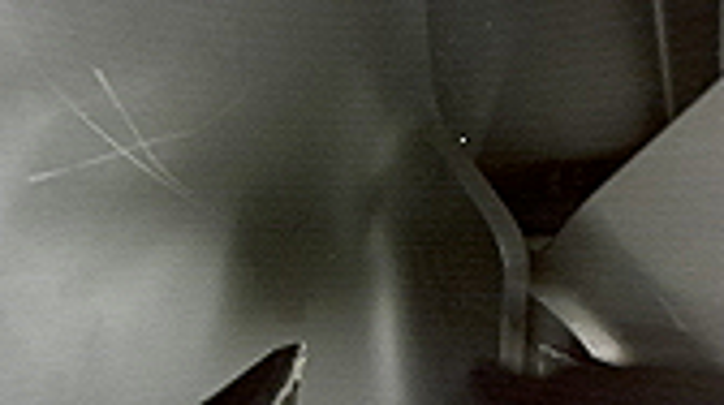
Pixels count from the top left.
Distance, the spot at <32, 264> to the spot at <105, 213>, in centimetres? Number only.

2.6

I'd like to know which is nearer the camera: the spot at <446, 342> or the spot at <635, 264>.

spot at <635, 264>

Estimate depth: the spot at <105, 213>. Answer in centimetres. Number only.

12.5

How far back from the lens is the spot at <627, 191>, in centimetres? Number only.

11.2

